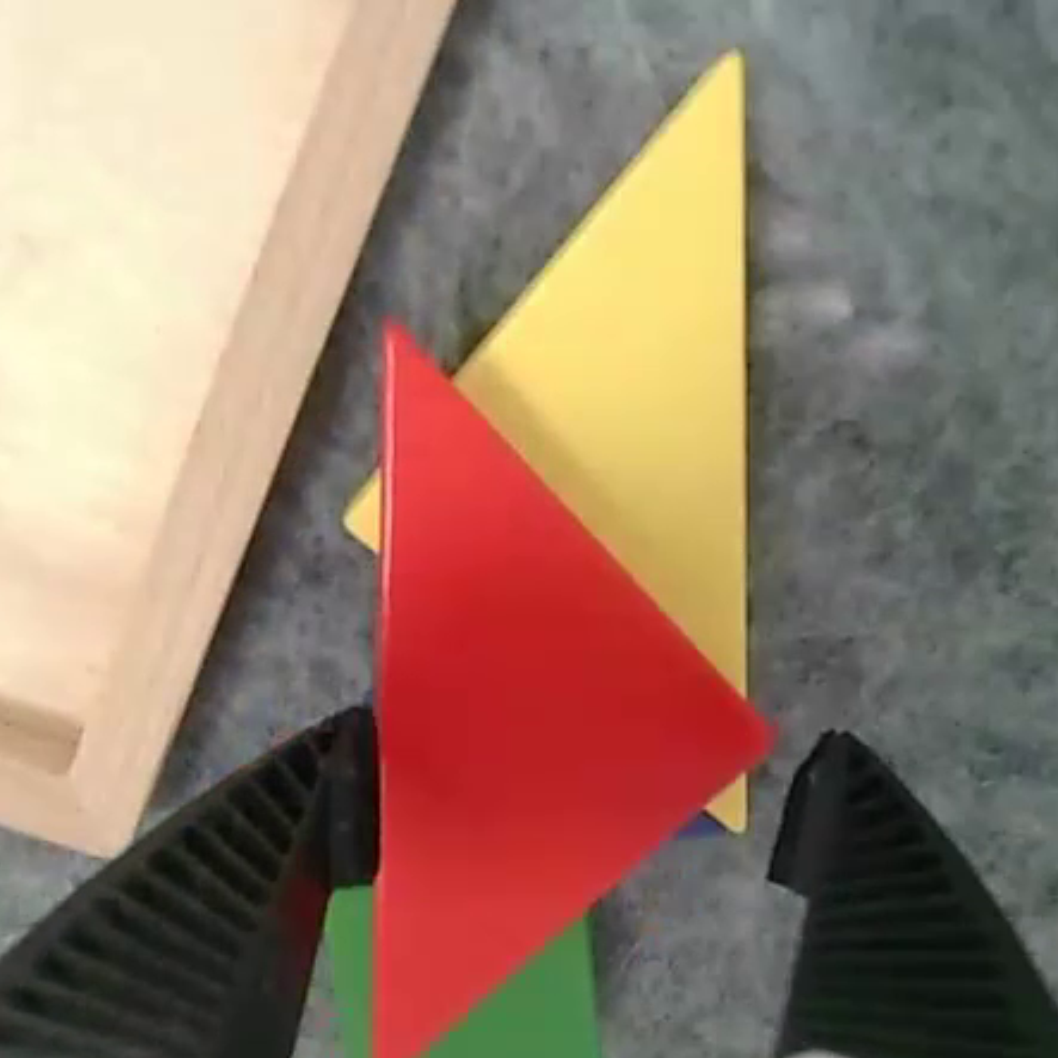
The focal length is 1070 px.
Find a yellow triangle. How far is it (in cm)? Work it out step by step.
Position in the image: (612, 376)
Edges: (459, 372), (743, 371)
Size in the image = sqrt((743 - 459)**2 + (372 - 371)**2) = 284 px
Real size ~ 3.5 cm
Depth = focal length * real size / size in the image = 1070 * 3.5 / 284 = 13.2 cm
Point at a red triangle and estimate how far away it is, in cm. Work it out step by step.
Position in the image: (555, 727)
Edges: (378, 704), (750, 709)
Size in the image = sqrt((750 - 378)**2 + (709 - 704)**2) = 372 px
Real size ~ 4.6 cm
Depth = focal length * real size / size in the image = 1070 * 4.6 / 372 = 13.2 cm
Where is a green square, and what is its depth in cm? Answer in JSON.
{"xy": [529, 1040], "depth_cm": 15.2}
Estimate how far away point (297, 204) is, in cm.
12.4
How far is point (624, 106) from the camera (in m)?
0.133
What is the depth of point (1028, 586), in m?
0.150
